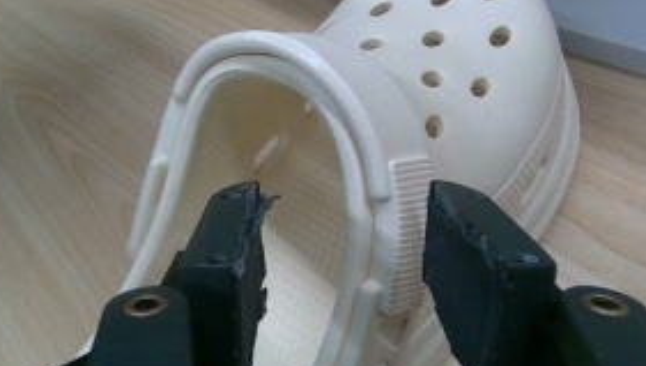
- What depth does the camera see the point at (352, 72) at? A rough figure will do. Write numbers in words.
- Ten centimetres.
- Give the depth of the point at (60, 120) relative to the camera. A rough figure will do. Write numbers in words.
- Thirty centimetres.
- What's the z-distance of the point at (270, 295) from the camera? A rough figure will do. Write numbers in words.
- Twenty centimetres.
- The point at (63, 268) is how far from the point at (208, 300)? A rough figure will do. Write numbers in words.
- Twenty centimetres.
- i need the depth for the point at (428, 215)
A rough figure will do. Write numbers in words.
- Ten centimetres.
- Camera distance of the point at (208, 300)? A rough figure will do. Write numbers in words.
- Seven centimetres.
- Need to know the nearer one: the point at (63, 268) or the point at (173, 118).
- The point at (173, 118).
